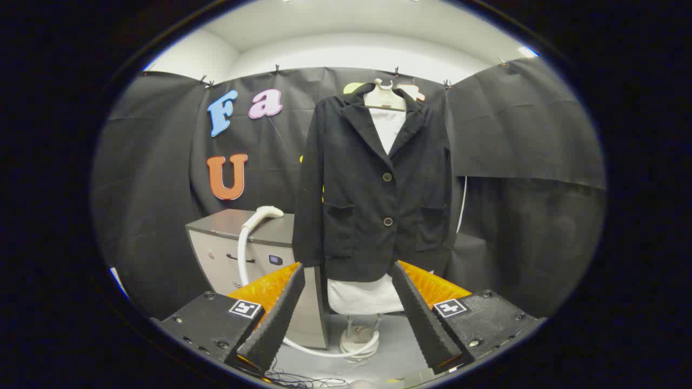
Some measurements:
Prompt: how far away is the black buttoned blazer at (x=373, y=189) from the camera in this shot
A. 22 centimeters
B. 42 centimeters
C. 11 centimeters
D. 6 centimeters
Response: B. 42 centimeters

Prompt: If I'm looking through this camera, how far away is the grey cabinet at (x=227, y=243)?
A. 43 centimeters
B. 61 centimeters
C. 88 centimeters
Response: A. 43 centimeters

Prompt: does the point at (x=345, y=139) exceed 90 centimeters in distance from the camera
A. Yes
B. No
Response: B. No

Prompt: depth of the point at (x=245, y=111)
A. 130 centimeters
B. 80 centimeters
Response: B. 80 centimeters

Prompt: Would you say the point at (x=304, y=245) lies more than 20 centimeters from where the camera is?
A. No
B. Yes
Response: B. Yes

